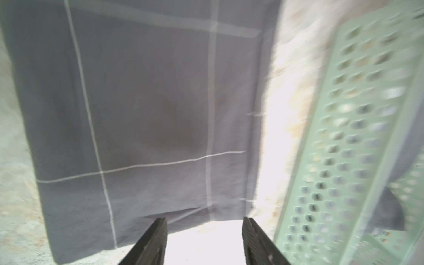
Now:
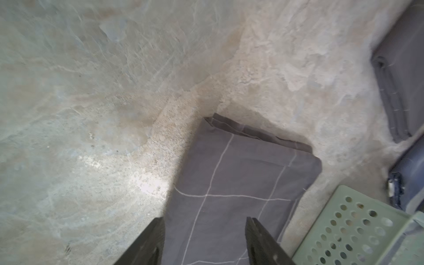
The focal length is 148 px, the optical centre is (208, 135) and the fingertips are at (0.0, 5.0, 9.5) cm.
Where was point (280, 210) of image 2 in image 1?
[245, 57]
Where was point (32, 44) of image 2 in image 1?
out of view
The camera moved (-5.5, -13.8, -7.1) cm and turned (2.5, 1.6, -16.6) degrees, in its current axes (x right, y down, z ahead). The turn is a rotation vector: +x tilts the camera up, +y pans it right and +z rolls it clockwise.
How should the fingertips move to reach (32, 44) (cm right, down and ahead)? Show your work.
In image 1: out of view, so can't triangulate
Estimated depth ≈ 9.6 cm
Right of the camera ≈ -11.4 cm
Down from the camera ≈ -5.6 cm
From the fingertips = (right, down, depth) - fingertips = (-11.4, -5.6, 9.6) - (0.0, 5.0, 9.5) = (-11.4, -10.6, 0.1) cm
Between the fingers? no
